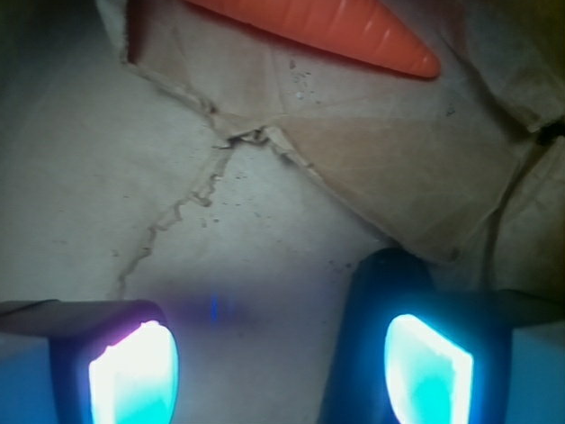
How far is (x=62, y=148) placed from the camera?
3.74 inches

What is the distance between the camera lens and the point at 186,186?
0.096 m

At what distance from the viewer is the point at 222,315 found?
3.73 inches

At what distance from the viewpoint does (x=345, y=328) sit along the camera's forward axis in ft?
0.301

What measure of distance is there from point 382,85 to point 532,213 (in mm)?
60

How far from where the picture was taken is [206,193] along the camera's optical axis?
97 mm

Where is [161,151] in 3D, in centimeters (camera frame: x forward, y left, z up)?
(9.7, 4.0, 2.0)

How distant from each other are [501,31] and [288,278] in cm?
9.7

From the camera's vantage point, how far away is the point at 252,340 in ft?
0.309

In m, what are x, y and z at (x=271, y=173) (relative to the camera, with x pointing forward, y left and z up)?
(0.097, 0.004, 0.013)

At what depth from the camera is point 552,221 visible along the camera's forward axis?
0.263 feet

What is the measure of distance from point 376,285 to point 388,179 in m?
0.032

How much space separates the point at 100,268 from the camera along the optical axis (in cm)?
9.4

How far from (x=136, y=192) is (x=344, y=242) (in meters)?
0.071

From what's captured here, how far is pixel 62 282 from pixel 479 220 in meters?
0.137

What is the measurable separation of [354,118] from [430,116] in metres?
0.025

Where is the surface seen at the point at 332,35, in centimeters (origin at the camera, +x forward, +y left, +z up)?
(8.6, -1.5, 5.2)

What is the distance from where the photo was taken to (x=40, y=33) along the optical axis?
0.305ft
